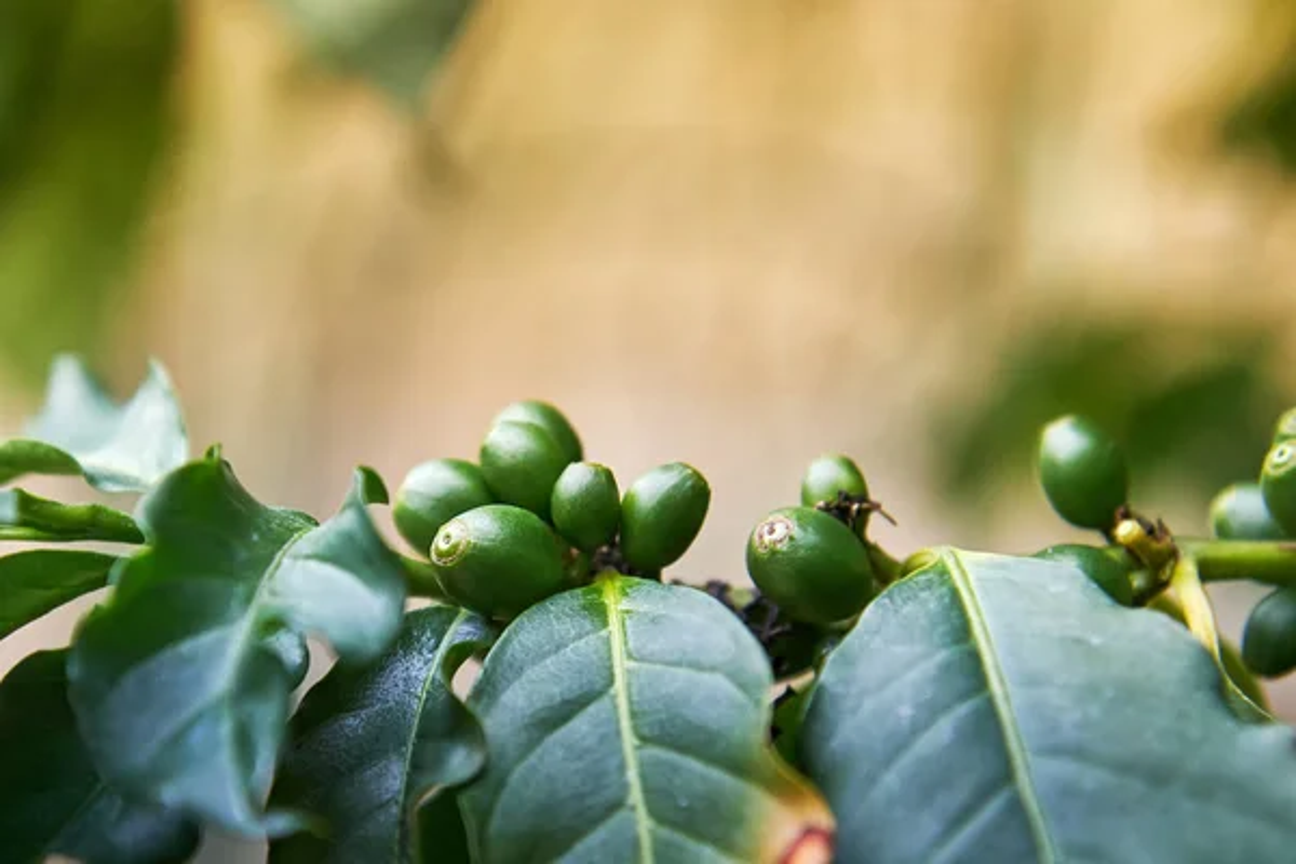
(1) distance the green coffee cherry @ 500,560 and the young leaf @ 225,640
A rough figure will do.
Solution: Approximately 3 centimeters.
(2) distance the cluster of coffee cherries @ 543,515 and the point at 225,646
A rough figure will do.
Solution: Approximately 5 centimeters.
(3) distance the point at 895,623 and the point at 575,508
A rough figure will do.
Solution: Approximately 4 centimeters.
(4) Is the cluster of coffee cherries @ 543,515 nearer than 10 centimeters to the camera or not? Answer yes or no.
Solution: No.
